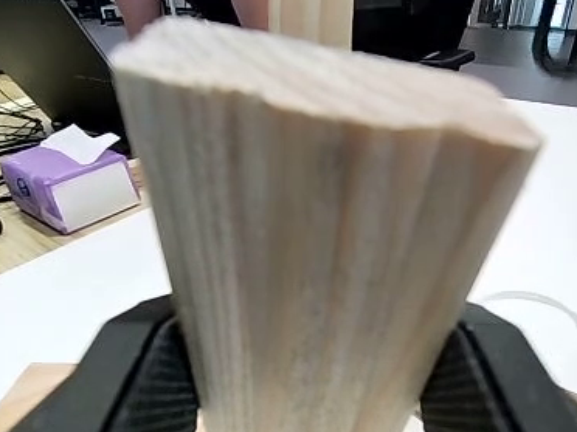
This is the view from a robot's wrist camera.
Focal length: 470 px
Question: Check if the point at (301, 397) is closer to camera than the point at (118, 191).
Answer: Yes

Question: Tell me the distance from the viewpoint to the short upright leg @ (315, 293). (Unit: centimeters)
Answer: 6.2 centimetres

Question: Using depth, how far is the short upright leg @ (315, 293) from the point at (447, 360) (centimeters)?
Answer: 2.6 centimetres

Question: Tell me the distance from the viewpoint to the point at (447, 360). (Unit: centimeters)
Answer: 7.0 centimetres

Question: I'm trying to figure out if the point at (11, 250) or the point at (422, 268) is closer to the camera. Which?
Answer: The point at (422, 268)

